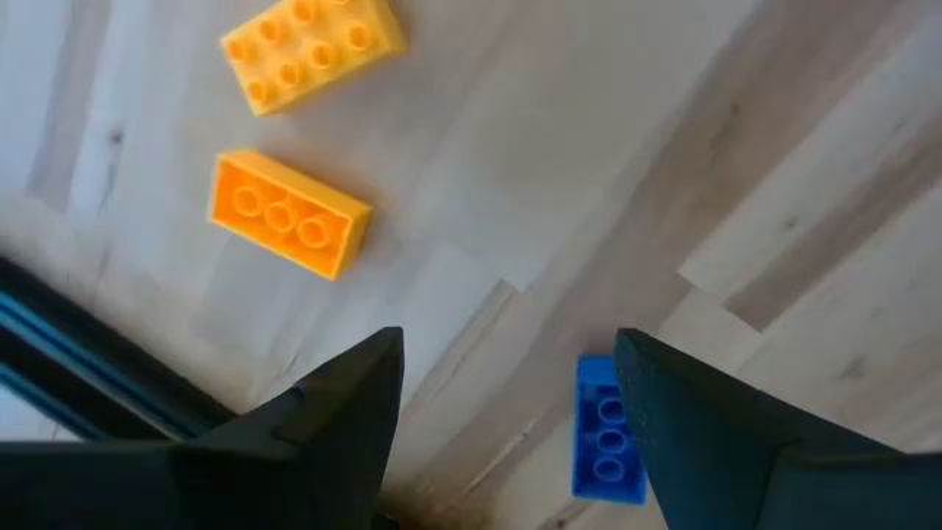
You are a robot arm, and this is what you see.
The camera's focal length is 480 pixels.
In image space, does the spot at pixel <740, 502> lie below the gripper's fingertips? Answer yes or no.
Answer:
yes
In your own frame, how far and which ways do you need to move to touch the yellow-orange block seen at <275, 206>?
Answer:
9.6 cm to the left, 1.1 cm up, 10.4 cm forward
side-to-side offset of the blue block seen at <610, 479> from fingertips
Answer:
5.1 cm to the right
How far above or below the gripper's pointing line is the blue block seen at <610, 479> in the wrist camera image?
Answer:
10.7 cm down
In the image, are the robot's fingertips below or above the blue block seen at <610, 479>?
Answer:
above
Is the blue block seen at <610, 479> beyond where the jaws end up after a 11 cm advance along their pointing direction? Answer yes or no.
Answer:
no
